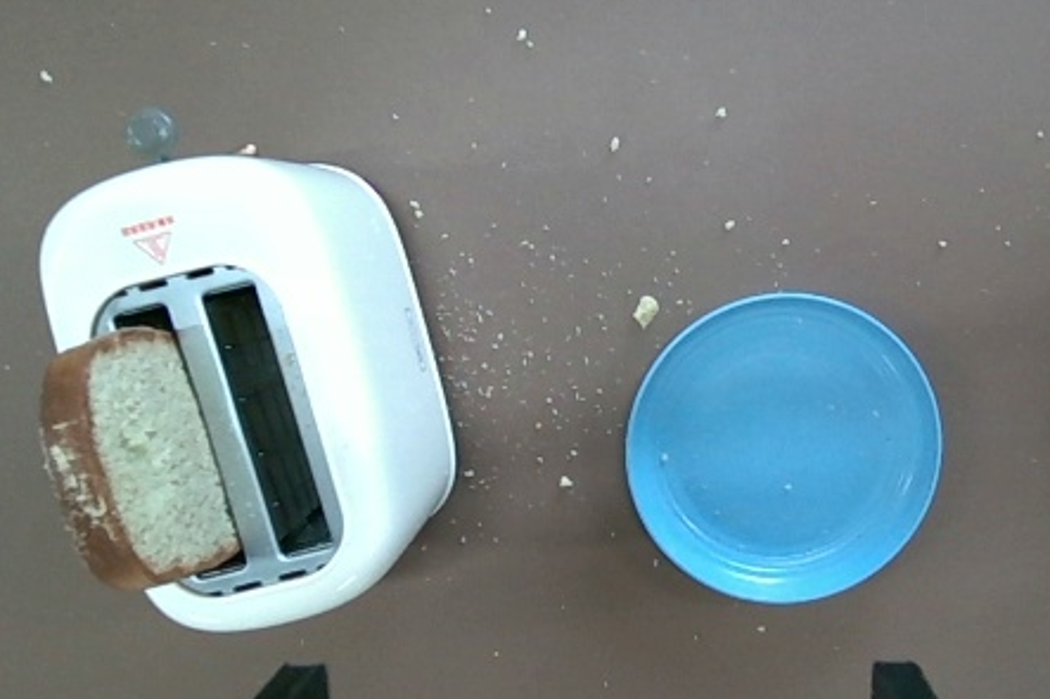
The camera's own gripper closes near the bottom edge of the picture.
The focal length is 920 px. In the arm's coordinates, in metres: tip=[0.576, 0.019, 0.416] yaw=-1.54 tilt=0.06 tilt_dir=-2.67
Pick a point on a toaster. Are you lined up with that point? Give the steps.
Toaster: pixel (271, 264)
Where the gripper would land: (629, 339)
Gap right in the image: about -0.157 m
Gap up in the image: about 0.062 m
Image right, in the arm's axes = (cos(yaw), sin(yaw)) = (cos(-1.54), sin(-1.54)) = (0.031, -1.000)
Image up, in the arm's axes = (-sin(yaw), cos(yaw)) = (1.000, 0.031)
Move = gap right * image right + gap up * image up = -0.157 * (0.031, -1.000) + 0.062 * (1.000, 0.031) = (0.057, 0.159) m
Goal = tip + move = (0.576, 0.019) + (0.057, 0.159) = (0.633, 0.178) m
Distance to move = sqrt(0.057^2 + 0.159^2) = 0.169 m
Lined up (within 0.02 m)? 0.169 >= 0.02, so no
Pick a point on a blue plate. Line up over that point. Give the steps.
Blue plate: pixel (783, 430)
Where the gripper would land: (629, 339)
Gap right in the image: about 0.096 m
Gap up in the image: about -0.060 m
Image right, in the arm's axes = (cos(yaw), sin(yaw)) = (cos(-1.54), sin(-1.54)) = (0.031, -1.000)
Image up, in the arm's axes = (-sin(yaw), cos(yaw)) = (1.000, 0.031)
Move = gap right * image right + gap up * image up = 0.096 * (0.031, -1.000) + (-0.060) * (1.000, 0.031) = (-0.057, -0.098) m
Goal = tip + move = (0.576, 0.019) + (-0.057, -0.098) = (0.519, -0.079) m
Distance to move = sqrt((-0.057)^2 + (-0.098)^2) = 0.113 m
Lined up before moving (within 0.02 m)? 0.113 >= 0.02, so no
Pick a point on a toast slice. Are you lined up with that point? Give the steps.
Toast slice: pixel (129, 460)
Where the gripper would land: (629, 339)
Gap right in the image: about -0.194 m
Gap up in the image: about -0.010 m
Image right, in the arm's axes = (cos(yaw), sin(yaw)) = (cos(-1.54), sin(-1.54)) = (0.031, -1.000)
Image up, in the arm's axes = (-sin(yaw), cos(yaw)) = (1.000, 0.031)
Move = gap right * image right + gap up * image up = -0.194 * (0.031, -1.000) + (-0.010) * (1.000, 0.031) = (-0.016, 0.194) m
Goal = tip + move = (0.576, 0.019) + (-0.016, 0.194) = (0.560, 0.213) m
Distance to move = sqrt((-0.016)^2 + 0.194^2) = 0.195 m
Lined up (within 0.02 m)? 0.195 >= 0.02, so no
